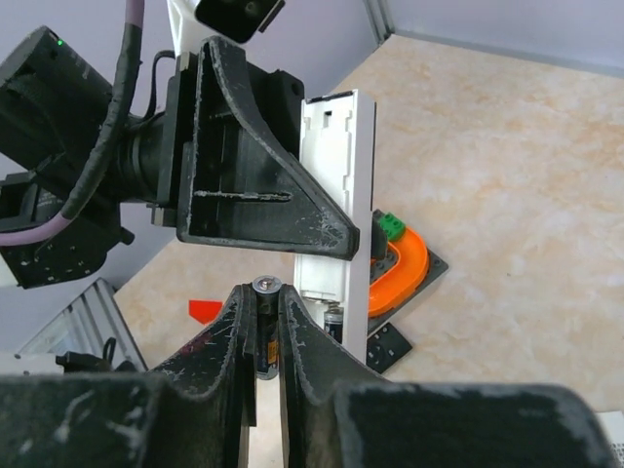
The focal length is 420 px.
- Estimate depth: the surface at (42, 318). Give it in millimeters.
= 701
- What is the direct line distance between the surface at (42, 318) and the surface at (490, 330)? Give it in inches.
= 28
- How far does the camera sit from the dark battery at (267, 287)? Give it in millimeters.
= 146
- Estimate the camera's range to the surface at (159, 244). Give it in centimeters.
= 77
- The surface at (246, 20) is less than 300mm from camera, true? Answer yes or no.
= Yes.
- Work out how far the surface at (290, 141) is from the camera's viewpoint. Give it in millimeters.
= 223
